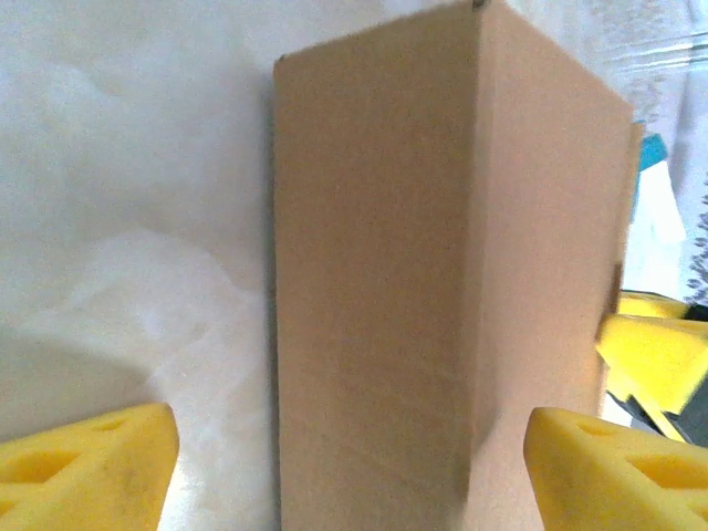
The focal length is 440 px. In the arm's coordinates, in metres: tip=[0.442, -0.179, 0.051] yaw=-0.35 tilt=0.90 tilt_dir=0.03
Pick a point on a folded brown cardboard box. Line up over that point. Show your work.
Folded brown cardboard box: pixel (444, 277)
Going straight down, the gripper lands at: (350, 427)
Offset right in the picture ≈ 0.003 m
Offset up in the picture ≈ 0.035 m
Picture right, in the arm's axes = (cos(yaw), sin(yaw)) = (cos(-0.35), sin(-0.35)) = (0.939, -0.343)
Picture up, in the arm's axes = (-sin(yaw), cos(yaw)) = (0.343, 0.939)
Move = offset right * picture right + offset up * picture up = 0.003 * (0.939, -0.343) + 0.035 * (0.343, 0.939) = (0.015, 0.032) m
Goal = tip + move = (0.442, -0.179) + (0.015, 0.032) = (0.457, -0.147) m
Length of the move = sqrt(0.015^2 + 0.032^2) = 0.035 m
Lined up to begin with (within 0.02 m)? 0.035 >= 0.02, so no
